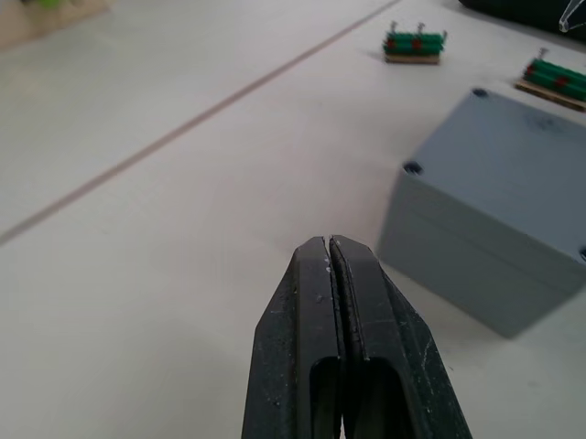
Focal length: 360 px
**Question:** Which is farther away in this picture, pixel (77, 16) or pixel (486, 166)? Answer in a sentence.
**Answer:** Ranking pixel (77, 16) and pixel (486, 166) by depth, the farther comes out as pixel (77, 16).

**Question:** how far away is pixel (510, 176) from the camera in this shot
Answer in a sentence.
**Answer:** From the lens, pixel (510, 176) is about 132 mm away.

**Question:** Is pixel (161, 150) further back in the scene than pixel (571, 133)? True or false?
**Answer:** true

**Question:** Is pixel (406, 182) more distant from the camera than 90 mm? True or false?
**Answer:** true

